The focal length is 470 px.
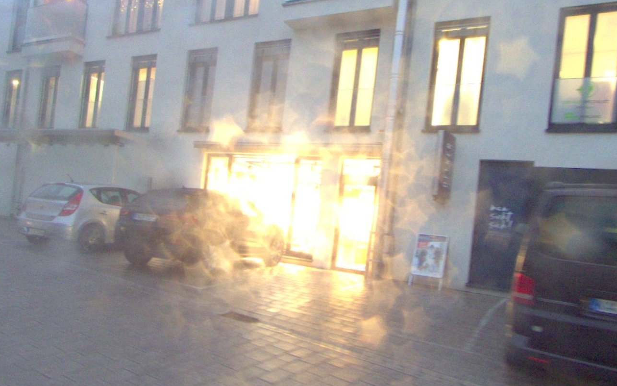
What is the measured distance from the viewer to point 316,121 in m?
12.4

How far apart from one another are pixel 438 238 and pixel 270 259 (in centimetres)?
366

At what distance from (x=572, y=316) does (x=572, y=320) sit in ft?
0.15

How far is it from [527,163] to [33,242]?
10383 mm

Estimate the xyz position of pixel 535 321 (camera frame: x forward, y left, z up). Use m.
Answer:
(4.45, -2.09, -1.15)

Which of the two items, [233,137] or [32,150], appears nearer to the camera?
[233,137]

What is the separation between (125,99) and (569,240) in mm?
14691

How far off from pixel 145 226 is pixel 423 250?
5765 millimetres

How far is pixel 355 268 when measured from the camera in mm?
13447

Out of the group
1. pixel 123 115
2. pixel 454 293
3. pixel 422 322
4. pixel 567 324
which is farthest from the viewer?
pixel 123 115

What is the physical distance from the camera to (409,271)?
10.9m

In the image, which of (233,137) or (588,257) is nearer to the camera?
(588,257)

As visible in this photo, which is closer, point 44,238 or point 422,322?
point 422,322

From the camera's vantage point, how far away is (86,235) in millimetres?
9512

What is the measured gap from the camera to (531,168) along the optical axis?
10155 mm

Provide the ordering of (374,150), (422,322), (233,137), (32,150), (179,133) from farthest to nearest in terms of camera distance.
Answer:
(32,150) → (179,133) → (233,137) → (374,150) → (422,322)

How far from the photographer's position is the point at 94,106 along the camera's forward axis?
17.0 metres

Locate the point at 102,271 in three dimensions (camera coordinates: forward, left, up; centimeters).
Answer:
(800, 360, -131)

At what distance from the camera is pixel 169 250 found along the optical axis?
7813 mm

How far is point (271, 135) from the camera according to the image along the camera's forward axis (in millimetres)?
13012

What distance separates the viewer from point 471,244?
1037 cm

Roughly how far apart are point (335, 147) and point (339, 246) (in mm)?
2363

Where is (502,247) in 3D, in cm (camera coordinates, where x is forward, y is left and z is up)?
(1026, -411, -113)
